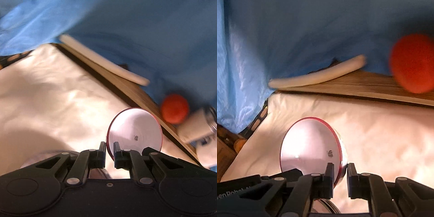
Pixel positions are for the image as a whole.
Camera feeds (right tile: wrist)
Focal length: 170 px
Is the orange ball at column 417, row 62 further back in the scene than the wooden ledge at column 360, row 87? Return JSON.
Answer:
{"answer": false}
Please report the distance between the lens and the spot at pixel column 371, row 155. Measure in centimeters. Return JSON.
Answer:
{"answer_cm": 23.6}
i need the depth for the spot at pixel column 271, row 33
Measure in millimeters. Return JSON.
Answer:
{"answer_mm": 292}
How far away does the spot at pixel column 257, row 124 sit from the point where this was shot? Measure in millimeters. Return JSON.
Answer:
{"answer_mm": 454}
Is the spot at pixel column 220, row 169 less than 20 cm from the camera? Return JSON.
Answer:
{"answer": false}
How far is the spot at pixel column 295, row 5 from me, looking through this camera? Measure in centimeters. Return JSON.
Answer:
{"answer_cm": 23.3}
